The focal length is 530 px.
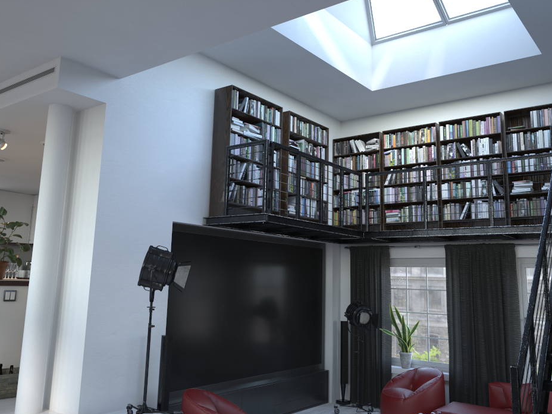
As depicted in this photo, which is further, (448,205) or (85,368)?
(448,205)

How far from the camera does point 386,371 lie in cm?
787

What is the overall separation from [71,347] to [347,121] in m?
5.74

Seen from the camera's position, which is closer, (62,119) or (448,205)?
(62,119)

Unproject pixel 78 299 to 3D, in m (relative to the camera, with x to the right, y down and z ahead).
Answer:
(-1.90, 0.89, 5.11)

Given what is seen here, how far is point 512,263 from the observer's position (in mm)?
7004

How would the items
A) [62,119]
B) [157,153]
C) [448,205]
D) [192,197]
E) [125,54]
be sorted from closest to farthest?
1. [125,54]
2. [62,119]
3. [157,153]
4. [192,197]
5. [448,205]

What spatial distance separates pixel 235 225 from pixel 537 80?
4.43 meters

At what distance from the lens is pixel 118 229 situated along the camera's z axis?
5.32 metres

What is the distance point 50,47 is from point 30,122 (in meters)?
1.59

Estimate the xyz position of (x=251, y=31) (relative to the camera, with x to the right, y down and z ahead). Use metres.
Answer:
(-0.20, -1.46, 4.30)

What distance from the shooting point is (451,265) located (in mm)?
7496

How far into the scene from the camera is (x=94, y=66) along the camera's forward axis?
512cm

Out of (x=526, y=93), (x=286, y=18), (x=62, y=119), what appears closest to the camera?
(x=286, y=18)

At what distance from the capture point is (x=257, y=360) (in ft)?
23.2

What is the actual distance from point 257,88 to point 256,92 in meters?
0.07

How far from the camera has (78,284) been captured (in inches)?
203

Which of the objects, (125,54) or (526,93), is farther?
(526,93)

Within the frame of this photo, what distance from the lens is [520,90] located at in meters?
7.28

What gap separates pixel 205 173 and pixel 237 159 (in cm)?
46

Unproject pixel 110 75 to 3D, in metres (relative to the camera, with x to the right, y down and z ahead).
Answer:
(-1.70, -1.35, 5.34)

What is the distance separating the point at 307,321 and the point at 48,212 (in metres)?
4.29

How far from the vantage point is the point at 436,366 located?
25.2 ft
